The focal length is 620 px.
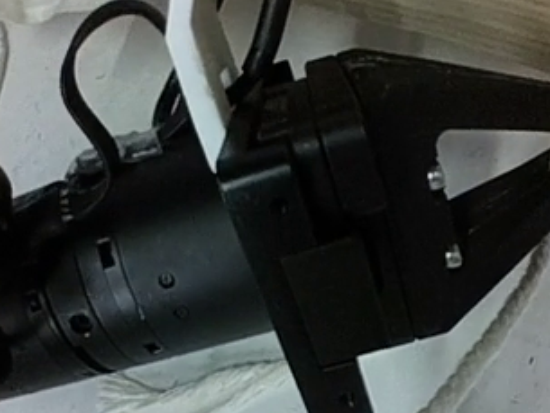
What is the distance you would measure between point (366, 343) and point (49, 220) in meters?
0.082

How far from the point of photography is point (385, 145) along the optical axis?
0.128 meters

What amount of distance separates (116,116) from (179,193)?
0.646ft

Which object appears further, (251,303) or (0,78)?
(0,78)

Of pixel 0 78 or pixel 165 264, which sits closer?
pixel 165 264

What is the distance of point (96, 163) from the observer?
151mm

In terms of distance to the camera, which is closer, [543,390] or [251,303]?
[251,303]

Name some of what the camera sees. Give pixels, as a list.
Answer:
- white twisted cord (471, 363)

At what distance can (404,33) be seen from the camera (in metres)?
0.261

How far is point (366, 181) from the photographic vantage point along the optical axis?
11.2 cm

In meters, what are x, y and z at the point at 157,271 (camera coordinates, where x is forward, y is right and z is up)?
(0.138, -0.026, -0.014)

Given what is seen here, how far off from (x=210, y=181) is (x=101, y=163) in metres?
0.032

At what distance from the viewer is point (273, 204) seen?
0.362ft

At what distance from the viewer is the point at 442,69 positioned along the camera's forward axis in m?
0.133

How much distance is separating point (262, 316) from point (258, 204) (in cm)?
4.2

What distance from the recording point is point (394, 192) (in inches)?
5.18

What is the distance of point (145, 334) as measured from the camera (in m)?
0.143

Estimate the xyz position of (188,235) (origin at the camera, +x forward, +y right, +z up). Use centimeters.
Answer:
(13.6, -1.9, -0.6)
